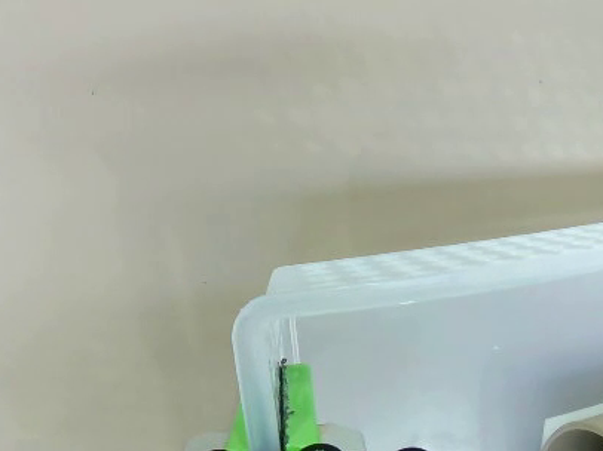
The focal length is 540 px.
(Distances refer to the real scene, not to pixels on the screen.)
The estimated distance from point 137,295 to point 187,76 is 9.1 cm.
Point 538,198 has a depth from the camera of 20.5 cm.
The estimated depth of point 602,63 from the camera is 19.6 cm.
The camera is separated from point 137,295 by 21.3 cm.
Measured from the camera, point 178,137 is 20.3 cm away.
From the viewpoint of this photo, point 187,76 is 19.9 cm away.
Measured from the camera, point 594,215 is 20.5 cm away.
